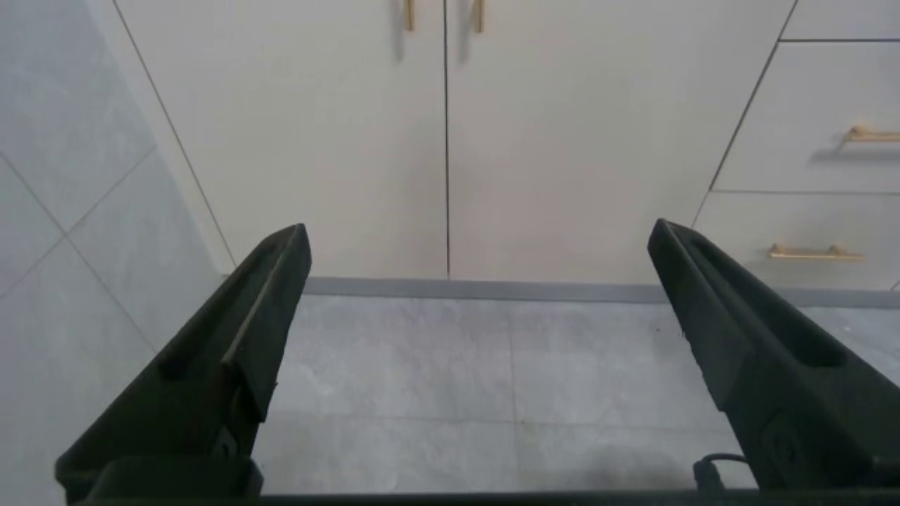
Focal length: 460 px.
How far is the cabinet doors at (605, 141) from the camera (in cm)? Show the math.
Actual span ≈ 42.2 cm
Edge pixels: (449, 141), (729, 141)
Apparent span = 729 - 449 = 280 px
Depth = focal length · actual span / apparent span = 460 · 42.2 / 280 = 69.3 cm
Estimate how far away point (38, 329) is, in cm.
52.0
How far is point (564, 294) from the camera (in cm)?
101.9
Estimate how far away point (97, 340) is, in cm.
60.5
